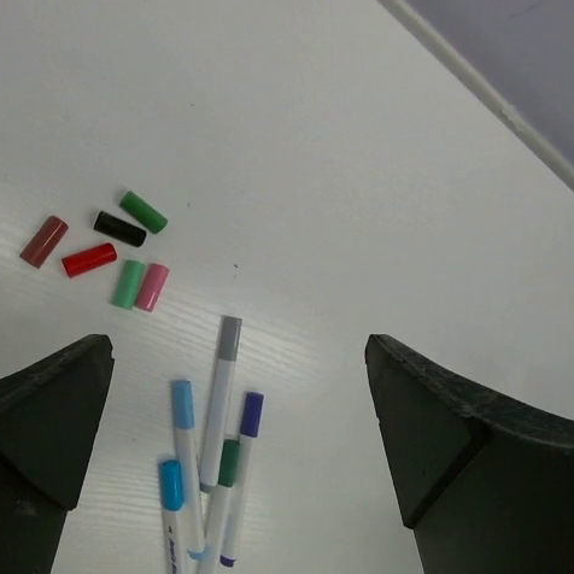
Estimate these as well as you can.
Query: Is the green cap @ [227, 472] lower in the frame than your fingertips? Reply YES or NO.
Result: YES
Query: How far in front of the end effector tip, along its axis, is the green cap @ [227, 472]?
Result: ~2.7 cm
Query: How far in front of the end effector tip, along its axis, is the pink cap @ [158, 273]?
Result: ~11.8 cm
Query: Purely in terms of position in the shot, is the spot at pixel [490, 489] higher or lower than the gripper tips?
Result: lower
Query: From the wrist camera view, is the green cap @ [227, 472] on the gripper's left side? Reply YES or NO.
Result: YES
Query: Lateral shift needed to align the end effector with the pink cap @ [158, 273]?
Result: left: 5.6 cm
